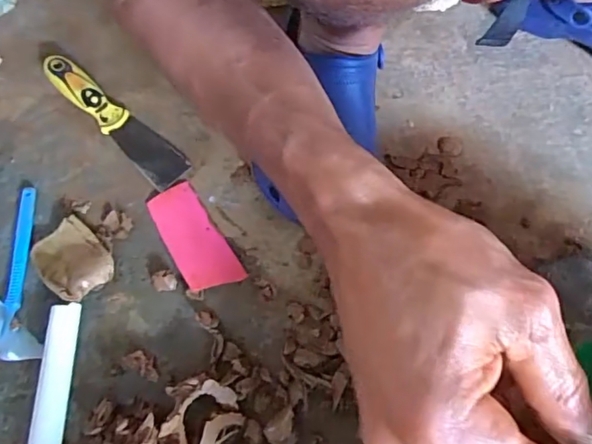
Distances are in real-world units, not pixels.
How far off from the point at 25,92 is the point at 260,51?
1.203 feet

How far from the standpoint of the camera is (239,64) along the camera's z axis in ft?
0.88

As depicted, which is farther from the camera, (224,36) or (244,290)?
(244,290)

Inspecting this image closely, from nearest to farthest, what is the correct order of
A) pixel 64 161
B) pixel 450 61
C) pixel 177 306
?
pixel 177 306, pixel 64 161, pixel 450 61

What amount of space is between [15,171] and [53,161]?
0.04 metres

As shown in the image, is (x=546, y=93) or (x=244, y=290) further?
(x=546, y=93)

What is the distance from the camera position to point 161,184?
1.619ft

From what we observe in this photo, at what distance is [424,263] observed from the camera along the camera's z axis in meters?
0.20

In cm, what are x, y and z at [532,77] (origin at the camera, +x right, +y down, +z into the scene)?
(25.3, -15.6, 55.6)

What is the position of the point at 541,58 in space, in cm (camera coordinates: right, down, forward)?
(26.9, -18.1, 56.8)

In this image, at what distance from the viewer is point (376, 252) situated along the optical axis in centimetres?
20.8

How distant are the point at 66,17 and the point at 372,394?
555mm

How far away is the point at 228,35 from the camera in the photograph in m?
0.28

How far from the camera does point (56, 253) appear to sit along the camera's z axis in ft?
1.50

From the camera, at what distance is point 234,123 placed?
10.89 inches

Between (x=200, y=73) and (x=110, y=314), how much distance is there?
0.798 ft

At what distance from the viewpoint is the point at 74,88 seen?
20.22 inches

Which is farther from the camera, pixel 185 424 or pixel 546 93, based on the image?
pixel 546 93

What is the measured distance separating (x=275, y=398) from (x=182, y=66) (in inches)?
10.14

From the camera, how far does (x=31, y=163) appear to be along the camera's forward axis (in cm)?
50.1

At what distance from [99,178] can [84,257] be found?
84 millimetres

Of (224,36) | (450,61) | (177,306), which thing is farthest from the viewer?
(450,61)

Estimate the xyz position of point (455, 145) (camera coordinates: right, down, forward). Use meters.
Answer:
(0.157, -0.078, 0.519)
